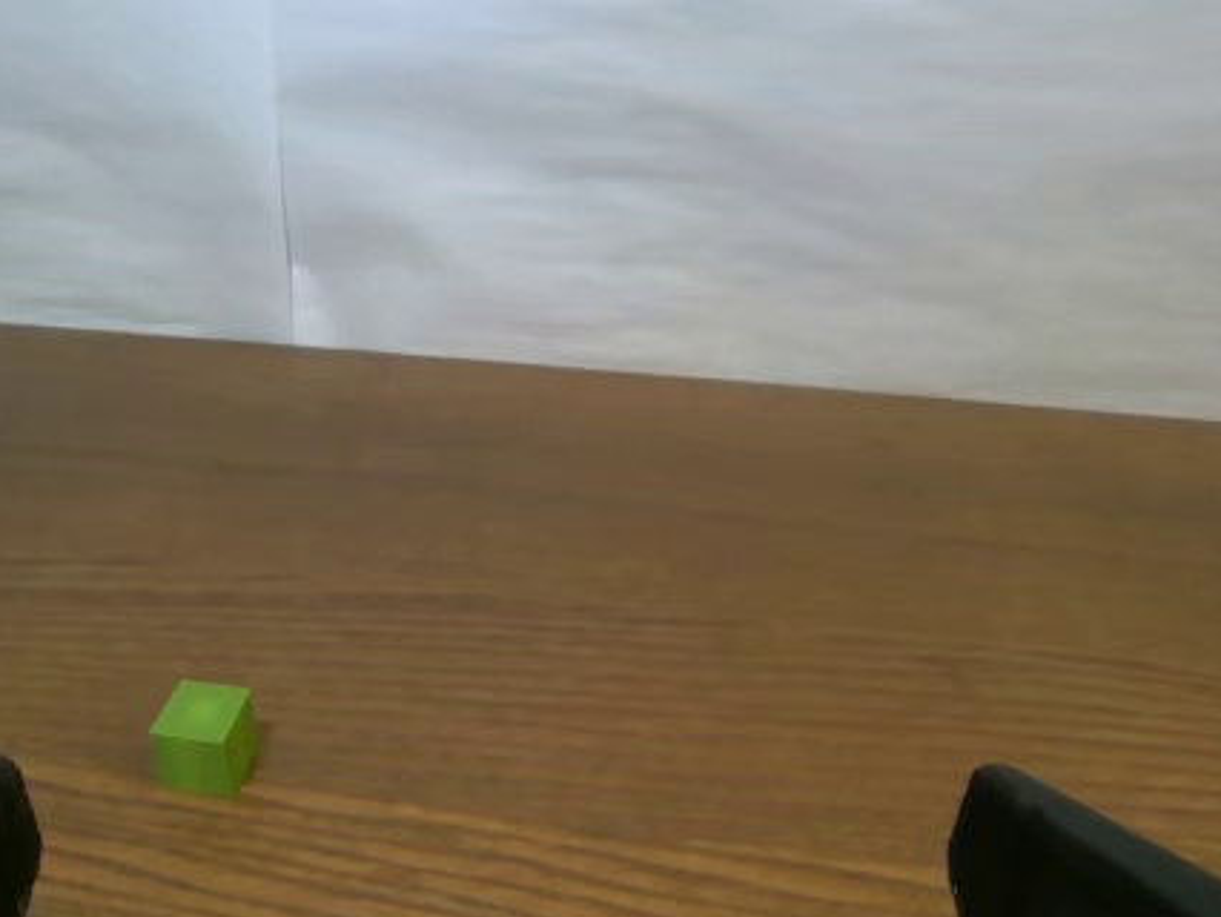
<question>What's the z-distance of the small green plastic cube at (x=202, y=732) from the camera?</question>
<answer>305 mm</answer>
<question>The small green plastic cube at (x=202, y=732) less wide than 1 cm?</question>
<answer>No</answer>
